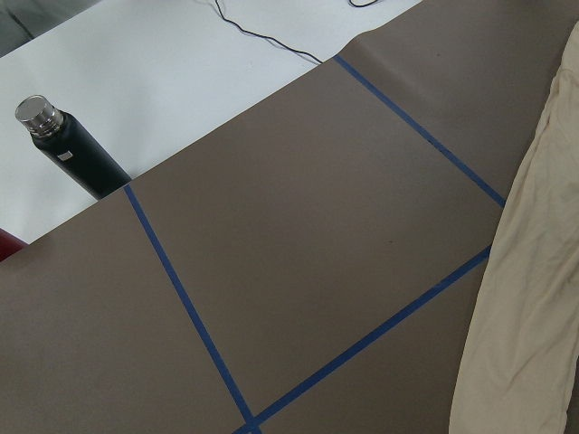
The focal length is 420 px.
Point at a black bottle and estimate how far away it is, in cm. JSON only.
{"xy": [57, 133], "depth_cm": 59.8}
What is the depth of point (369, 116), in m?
0.63
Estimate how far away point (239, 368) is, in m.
0.49
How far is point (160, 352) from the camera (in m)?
0.52
